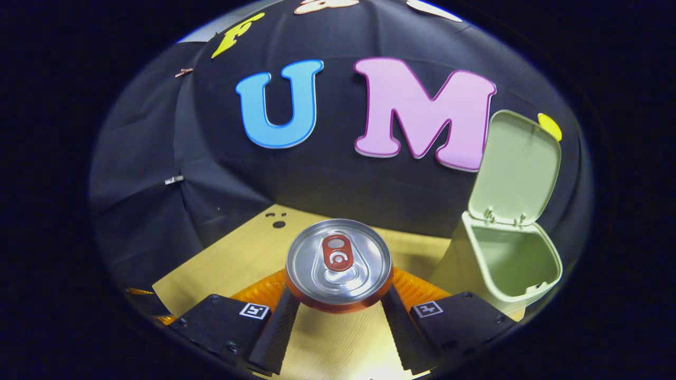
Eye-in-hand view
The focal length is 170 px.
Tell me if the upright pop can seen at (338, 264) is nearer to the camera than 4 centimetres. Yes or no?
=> no
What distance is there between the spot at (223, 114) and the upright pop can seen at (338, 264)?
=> 61.1 centimetres
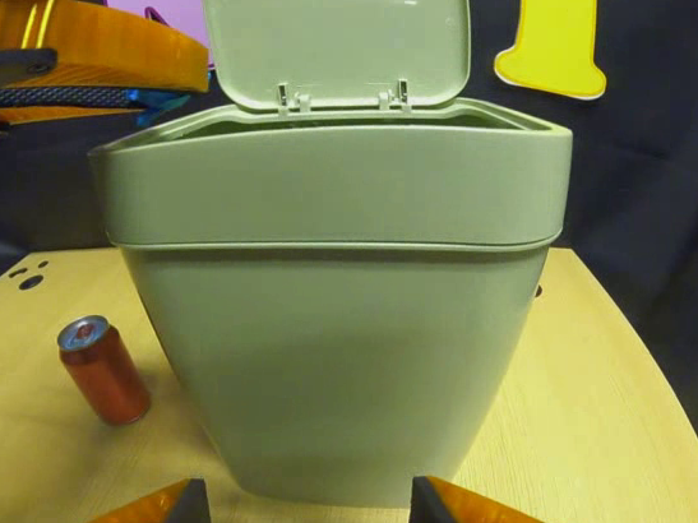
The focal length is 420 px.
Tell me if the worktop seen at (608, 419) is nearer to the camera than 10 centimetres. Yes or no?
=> no
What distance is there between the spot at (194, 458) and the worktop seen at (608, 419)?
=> 39.5 centimetres
